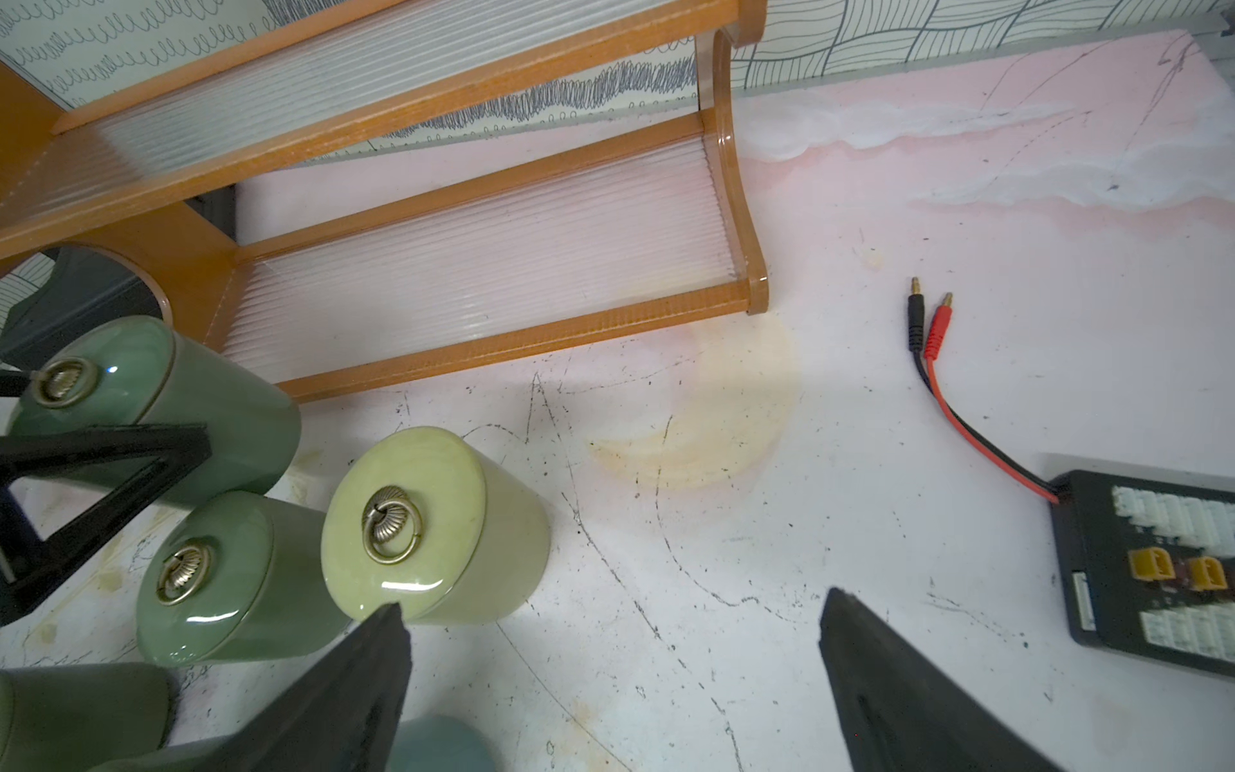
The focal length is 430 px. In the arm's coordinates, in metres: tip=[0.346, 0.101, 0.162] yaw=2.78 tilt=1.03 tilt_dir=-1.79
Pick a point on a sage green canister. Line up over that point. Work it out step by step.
Sage green canister: at (233, 599)
Going straight down, the gripper lands at: (679, 646)
Gap right in the image ≈ -0.198 m
Gap up in the image ≈ 0.015 m
Image right, in the arm's axes = (cos(yaw), sin(yaw)) = (cos(2.78), sin(2.78)) = (-0.935, 0.354)
Image up, in the arm's axes = (-sin(yaw), cos(yaw)) = (-0.354, -0.935)
Move = gap right × image right + gap up × image up = -0.198 × (-0.935, 0.354) + 0.015 × (-0.354, -0.935) = (0.180, -0.084) m
Goal = tip + move = (0.346, 0.101) + (0.180, -0.084) = (0.526, 0.017) m
Length of the move = √(0.180² + (-0.084)²) = 0.199 m
Lined up before the move (within 0.02 m)? 0.199 ≥ 0.02, so no
